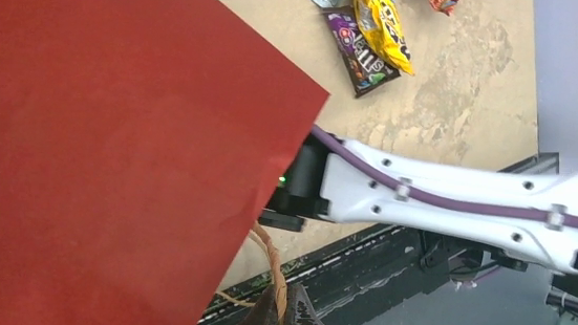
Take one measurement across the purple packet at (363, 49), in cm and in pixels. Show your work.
Actual size ≈ 9.7 cm
Opposite edges: (346, 7), (378, 86)
Size in the image = √((378 - 346)² + (86 - 7)²) = 85 px
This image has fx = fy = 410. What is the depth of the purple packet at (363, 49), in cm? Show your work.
Depth = focal length × actual size / size in the image = 410 × 9.7 / 85 = 46.8 cm
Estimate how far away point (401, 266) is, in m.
0.606
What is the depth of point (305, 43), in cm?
47.2
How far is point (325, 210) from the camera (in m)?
0.302
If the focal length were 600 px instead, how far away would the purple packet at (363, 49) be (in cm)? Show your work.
Depth = focal length × actual size / size in the image = 600 × 9.7 / 85 = 68.5 cm
